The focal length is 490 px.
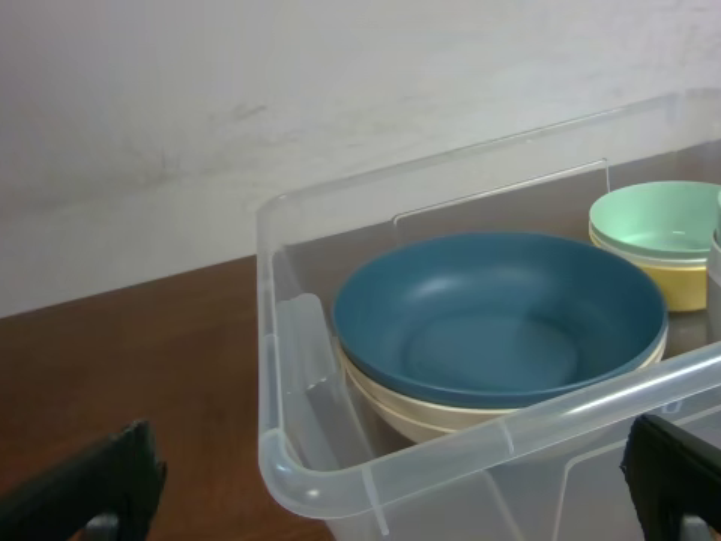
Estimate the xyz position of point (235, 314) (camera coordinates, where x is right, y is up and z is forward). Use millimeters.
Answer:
(-126, -45, 508)

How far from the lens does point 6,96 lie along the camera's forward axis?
1.758ft

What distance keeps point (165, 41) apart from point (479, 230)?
1.273ft

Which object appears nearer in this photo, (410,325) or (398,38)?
(410,325)

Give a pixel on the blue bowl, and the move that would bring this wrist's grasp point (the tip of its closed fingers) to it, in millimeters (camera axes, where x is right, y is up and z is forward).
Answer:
[499,319], offset (99, -3, 267)

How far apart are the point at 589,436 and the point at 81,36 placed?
1.937 feet

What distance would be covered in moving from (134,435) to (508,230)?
369 mm

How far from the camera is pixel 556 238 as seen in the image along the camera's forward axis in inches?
14.60

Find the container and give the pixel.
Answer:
(412, 450)

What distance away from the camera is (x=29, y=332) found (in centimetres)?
57.7

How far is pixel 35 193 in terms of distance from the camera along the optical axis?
1.898 ft

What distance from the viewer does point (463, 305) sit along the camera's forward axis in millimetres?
380

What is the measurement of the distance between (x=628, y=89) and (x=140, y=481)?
2.265ft

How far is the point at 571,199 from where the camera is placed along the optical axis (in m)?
0.411

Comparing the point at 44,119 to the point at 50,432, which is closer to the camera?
the point at 50,432

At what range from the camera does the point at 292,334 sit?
0.815 ft

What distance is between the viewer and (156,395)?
1.372 feet

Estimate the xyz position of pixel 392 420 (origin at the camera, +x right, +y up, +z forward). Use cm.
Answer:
(1.8, -7.9, 25.9)

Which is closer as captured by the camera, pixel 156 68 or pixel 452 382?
pixel 452 382
